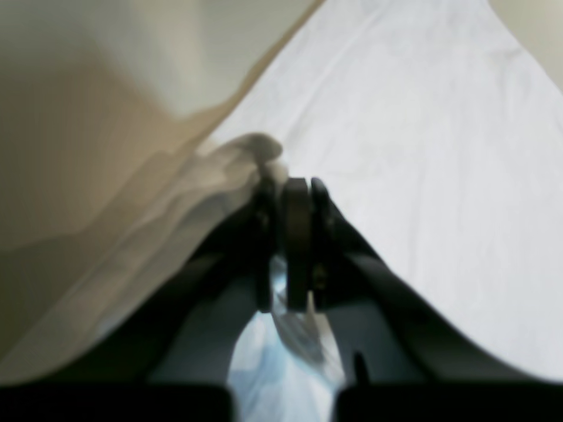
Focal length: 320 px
what's the real distance the point at (406, 274) to the point at (394, 66)
Roughly is fine.
14 centimetres
what's the real distance the point at (556, 17) to the point at (115, 258)
Roughly is fine.
41 centimetres
what's the real distance the point at (4, 271) to the point at (463, 65)
Roughly is fine.
30 centimetres
Under 30 centimetres from the camera, the point at (406, 274)? Yes or no?
Yes
Need depth of the point at (4, 271) from the camera. Roughly is fine.
13 centimetres
